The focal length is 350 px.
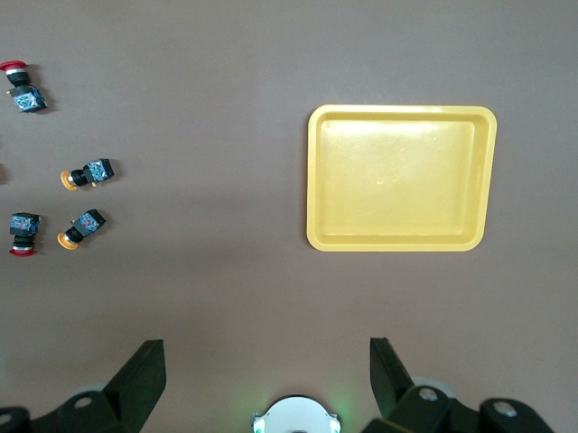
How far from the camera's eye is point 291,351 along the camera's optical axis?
0.730 meters

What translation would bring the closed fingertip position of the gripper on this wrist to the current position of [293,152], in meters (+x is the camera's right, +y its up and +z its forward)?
(0.015, 0.179, 0.479)

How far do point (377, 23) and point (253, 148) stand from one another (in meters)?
0.305

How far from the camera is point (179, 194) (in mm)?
656

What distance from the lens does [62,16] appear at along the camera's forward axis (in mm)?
589

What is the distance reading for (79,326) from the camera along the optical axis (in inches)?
28.00

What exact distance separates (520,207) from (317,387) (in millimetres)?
554

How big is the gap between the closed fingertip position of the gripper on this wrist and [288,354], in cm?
61.1

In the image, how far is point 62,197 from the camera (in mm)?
654

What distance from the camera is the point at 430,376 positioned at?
2.455ft

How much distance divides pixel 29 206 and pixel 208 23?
477 millimetres

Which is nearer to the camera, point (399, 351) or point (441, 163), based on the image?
point (441, 163)

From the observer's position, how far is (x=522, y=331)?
729mm

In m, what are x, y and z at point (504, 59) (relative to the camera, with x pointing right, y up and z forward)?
(0.378, 0.281, 0.614)

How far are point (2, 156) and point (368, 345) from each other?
0.796 m

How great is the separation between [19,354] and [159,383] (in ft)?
2.633

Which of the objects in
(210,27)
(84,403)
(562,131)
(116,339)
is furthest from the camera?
(116,339)

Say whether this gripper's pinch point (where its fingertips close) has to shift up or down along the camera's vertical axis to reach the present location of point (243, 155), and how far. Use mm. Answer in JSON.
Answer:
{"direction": "up", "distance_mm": 174}

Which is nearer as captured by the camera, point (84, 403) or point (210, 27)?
point (84, 403)

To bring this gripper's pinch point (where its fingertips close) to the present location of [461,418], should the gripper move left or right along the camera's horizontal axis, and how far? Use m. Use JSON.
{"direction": "right", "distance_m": 0.060}

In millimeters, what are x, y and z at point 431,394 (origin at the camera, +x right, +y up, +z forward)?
(42, -53, 103)

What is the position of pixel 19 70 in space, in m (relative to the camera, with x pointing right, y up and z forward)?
(-0.459, 0.249, 0.586)

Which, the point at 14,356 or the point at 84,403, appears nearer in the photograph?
the point at 84,403

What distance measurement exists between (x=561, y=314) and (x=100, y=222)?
0.940 m

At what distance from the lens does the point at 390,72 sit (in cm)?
61.6

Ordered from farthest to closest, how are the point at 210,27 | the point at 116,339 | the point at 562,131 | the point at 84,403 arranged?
the point at 116,339 > the point at 562,131 > the point at 210,27 > the point at 84,403

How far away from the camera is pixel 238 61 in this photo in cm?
60.8
